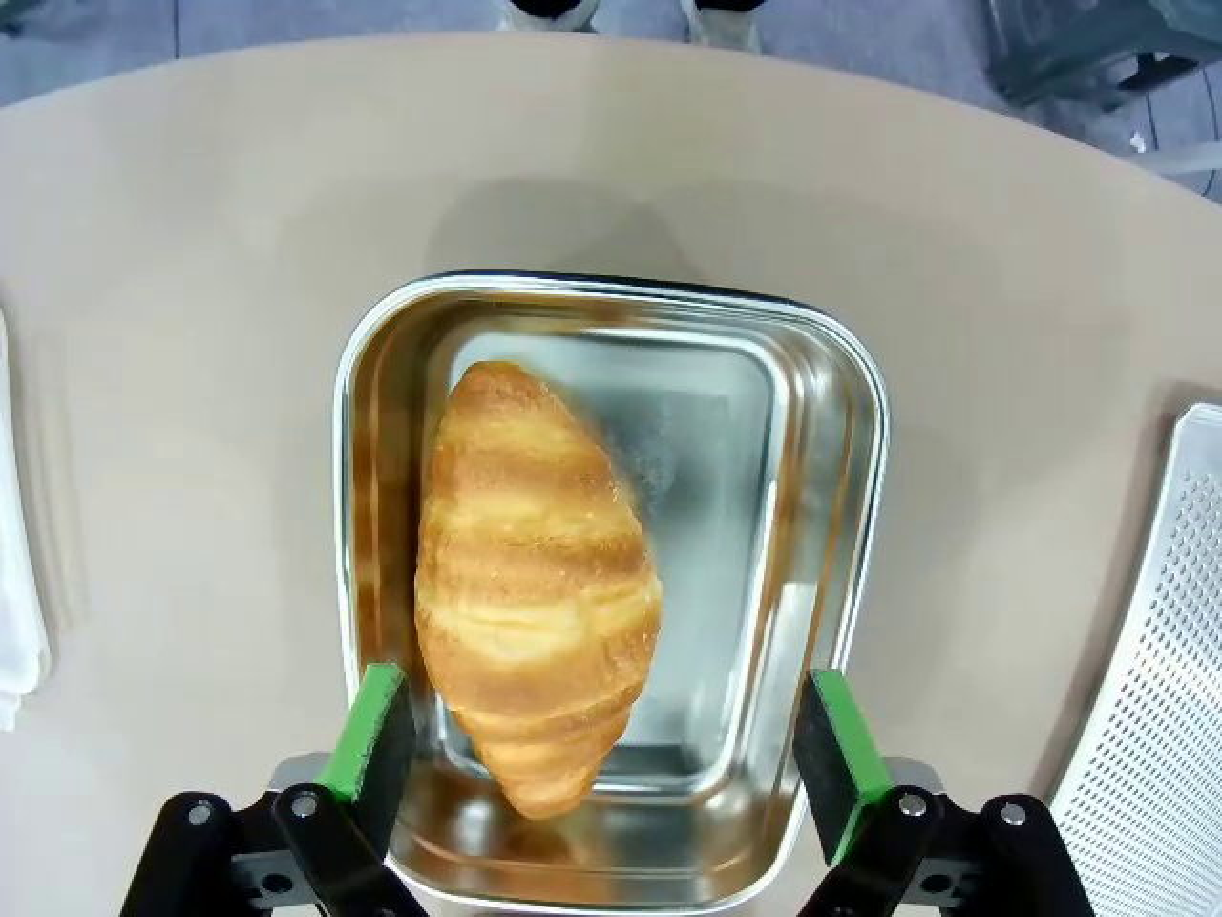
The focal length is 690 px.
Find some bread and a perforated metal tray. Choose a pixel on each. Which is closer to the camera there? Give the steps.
Bread: pixel (537, 577), depth ~ 16.9 cm
Perforated metal tray: pixel (1138, 797), depth ~ 25.8 cm
Compare the depths: 16.9 < 25.8
Closer to the camera: bread
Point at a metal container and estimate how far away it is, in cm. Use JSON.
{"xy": [736, 405], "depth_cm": 20.0}
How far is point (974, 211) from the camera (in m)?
0.185
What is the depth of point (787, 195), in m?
0.185
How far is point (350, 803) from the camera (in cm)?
9.1
